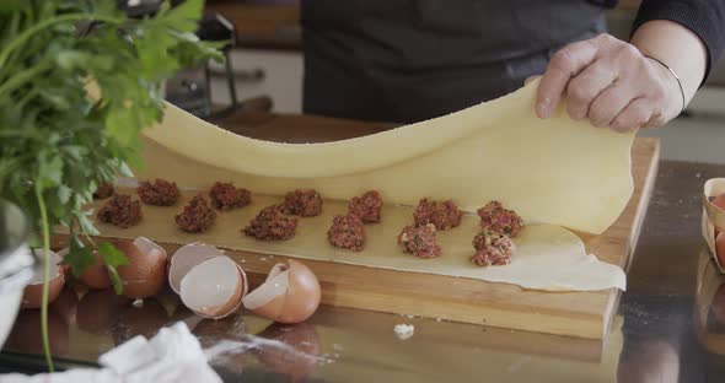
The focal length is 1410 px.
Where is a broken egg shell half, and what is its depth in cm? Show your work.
Position in the image: (285, 294)
Opposite edges: (247, 308), (318, 281)
Apparent size = sqrt((318 - 247)^2 + (308 - 281)^2) = 76 px
True size: about 5.4 cm
Depth = focal length * true size / apparent size = 1410 * 5.4 / 76 = 100.2 cm
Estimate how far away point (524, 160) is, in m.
1.137
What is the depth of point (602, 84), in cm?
107.0
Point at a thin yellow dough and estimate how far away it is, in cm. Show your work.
Position in the image: (384, 252)
Opposite edges: (100, 226), (623, 274)
Apparent size = sqrt((623 - 100)^2 + (274 - 226)^2) = 525 px
True size: about 40.7 cm
Depth = focal length * true size / apparent size = 1410 * 40.7 / 525 = 109.3 cm
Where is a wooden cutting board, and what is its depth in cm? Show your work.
Position in the image: (456, 290)
Opposite edges: (58, 236), (618, 295)
Apparent size = sqrt((618 - 58)^2 + (295 - 236)^2) = 563 px
True size: about 41.0 cm
Depth = focal length * true size / apparent size = 1410 * 41.0 / 563 = 102.7 cm
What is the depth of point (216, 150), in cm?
119.1
